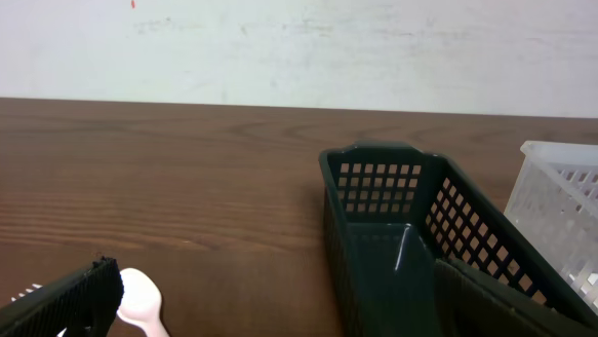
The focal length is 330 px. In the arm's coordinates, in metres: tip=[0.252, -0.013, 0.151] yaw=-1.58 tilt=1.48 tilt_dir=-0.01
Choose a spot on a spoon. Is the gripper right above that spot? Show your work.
Spoon: at (138, 311)
Where the gripper would land: below the picture
Gap right in the picture ≈ -0.093 m
Gap up in the picture ≈ 0.091 m
Picture right, in the arm's axes = (cos(yaw), sin(yaw)) = (cos(-1.58), sin(-1.58)) = (-0.009, -1.000)
Picture up, in the arm's axes = (-sin(yaw), cos(yaw)) = (1.000, -0.009)
Move = gap right × picture right + gap up × picture up = -0.093 × (-0.009, -1.000) + 0.091 × (1.000, -0.009) = (0.092, 0.092) m
Goal = tip + move = (0.252, -0.013) + (0.092, 0.092) = (0.344, 0.079) m
Length of the move = √(0.092² + 0.092²) = 0.130 m
Lined up (within 0.02 m)? 0.130 ≥ 0.02, so no
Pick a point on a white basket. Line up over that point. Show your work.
White basket: at (551, 212)
Where the gripper would land: below the picture
Gap right in the picture ≈ 0.267 m
Gap up in the picture ≈ 0.175 m
Picture right, in the arm's axes = (cos(yaw), sin(yaw)) = (cos(-1.58), sin(-1.58)) = (-0.009, -1.000)
Picture up, in the arm's axes = (-sin(yaw), cos(yaw)) = (1.000, -0.009)
Move = gap right × picture right + gap up × picture up = 0.267 × (-0.009, -1.000) + 0.175 × (1.000, -0.009) = (0.173, -0.269) m
Goal = tip + move = (0.252, -0.013) + (0.173, -0.269) = (0.425, -0.282) m
Length of the move = √(0.173² + (-0.269)²) = 0.320 m
Lined up before moving (within 0.02 m)? 0.320 ≥ 0.02, so no
